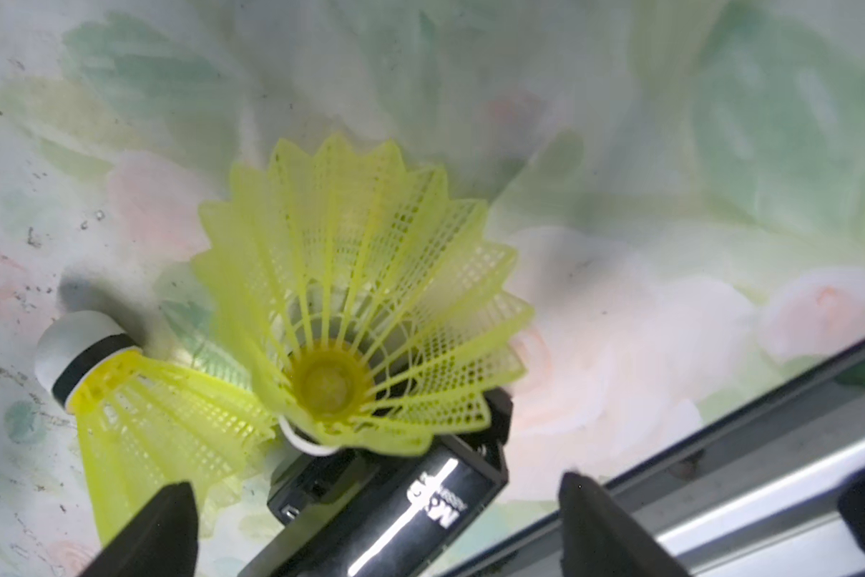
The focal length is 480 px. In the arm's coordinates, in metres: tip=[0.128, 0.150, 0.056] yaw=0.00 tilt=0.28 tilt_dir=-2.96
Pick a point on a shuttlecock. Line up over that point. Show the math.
Shuttlecock: pixel (326, 326)
Where the gripper would land: (398, 383)
Offset right in the picture ≈ -0.020 m
Offset up in the picture ≈ 0.010 m
Picture right, in the arm's axes = (cos(yaw), sin(yaw)) = (cos(0.00), sin(0.00)) = (1.000, 0.000)
Picture up, in the arm's axes = (-sin(yaw), cos(yaw)) = (0.000, 1.000)
Move = offset right * picture right + offset up * picture up = -0.020 * (1.000, 0.000) + 0.010 * (0.000, 1.000) = (-0.020, 0.010) m
New position = tip + move = (0.128, 0.150) + (-0.020, 0.010) = (0.108, 0.160) m
Length of the move = sqrt((-0.020)^2 + 0.010^2) = 0.022 m
Lined up before the move (within 0.02 m)? 0.022 >= 0.02, so no
